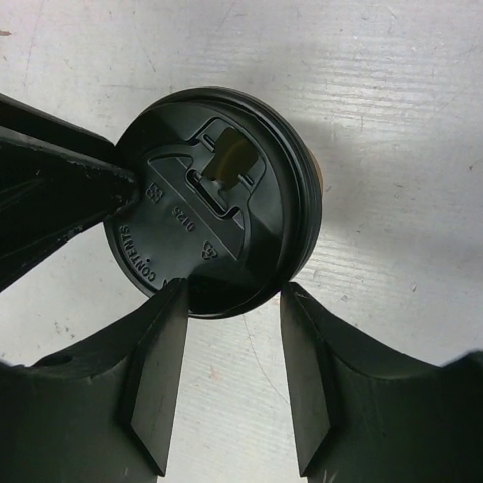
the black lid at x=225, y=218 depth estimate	0.141 m
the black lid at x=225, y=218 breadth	0.087 m
